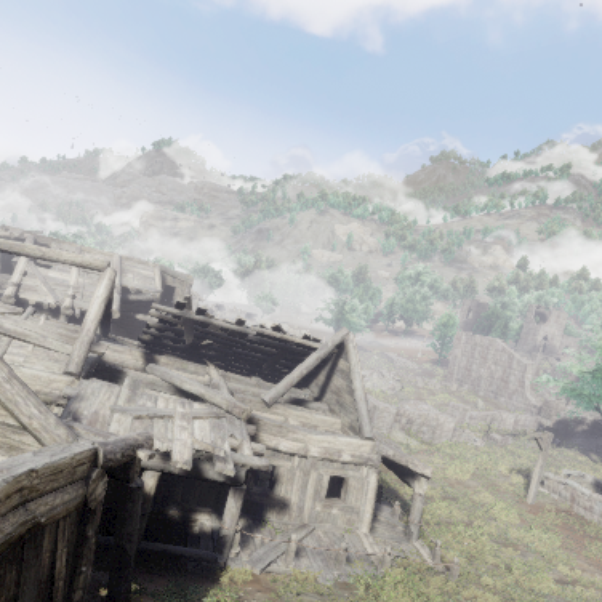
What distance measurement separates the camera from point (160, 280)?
31.1m

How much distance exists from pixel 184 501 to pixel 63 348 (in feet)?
18.8

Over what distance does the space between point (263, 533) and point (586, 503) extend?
54.4 feet

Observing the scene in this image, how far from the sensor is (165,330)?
20857 mm

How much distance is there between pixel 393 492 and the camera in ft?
74.9

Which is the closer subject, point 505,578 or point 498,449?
point 505,578

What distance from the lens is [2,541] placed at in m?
5.17

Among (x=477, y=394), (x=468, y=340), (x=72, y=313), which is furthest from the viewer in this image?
(x=468, y=340)

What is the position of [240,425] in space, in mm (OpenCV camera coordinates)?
(-1709, 3612, 14440)

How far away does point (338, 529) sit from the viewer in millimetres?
16150

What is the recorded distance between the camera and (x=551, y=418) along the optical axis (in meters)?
44.0

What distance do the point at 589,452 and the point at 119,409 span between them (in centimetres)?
3622

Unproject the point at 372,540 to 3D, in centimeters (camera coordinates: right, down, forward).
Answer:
(230, 779, 1603)

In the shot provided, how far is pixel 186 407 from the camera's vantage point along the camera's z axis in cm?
1420

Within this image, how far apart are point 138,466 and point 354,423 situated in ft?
31.4

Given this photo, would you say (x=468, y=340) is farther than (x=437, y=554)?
Yes

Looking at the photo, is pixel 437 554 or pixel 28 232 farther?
pixel 28 232

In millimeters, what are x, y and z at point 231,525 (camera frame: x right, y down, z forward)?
(-1796, 5872, 12909)

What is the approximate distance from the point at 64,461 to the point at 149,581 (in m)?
6.60

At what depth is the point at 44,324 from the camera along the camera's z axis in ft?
50.7

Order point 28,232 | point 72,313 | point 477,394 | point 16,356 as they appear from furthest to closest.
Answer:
point 477,394
point 28,232
point 72,313
point 16,356

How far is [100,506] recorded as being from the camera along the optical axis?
735 centimetres

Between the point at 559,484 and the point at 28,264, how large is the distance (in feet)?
95.1
